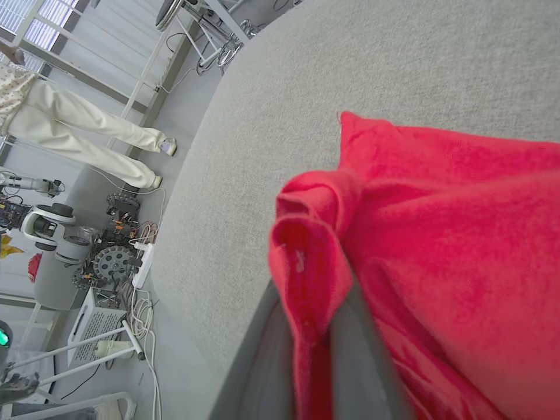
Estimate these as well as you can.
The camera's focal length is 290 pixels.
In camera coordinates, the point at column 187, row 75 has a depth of 2748 millimetres.
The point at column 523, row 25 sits 145 millimetres from the camera.
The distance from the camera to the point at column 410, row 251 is 126 millimetres.
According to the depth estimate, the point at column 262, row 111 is 357 millimetres from the camera.
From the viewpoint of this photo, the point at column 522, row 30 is 145 millimetres away.
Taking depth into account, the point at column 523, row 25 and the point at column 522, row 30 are 3 millimetres apart.
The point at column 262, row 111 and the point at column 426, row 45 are 207 millimetres apart.
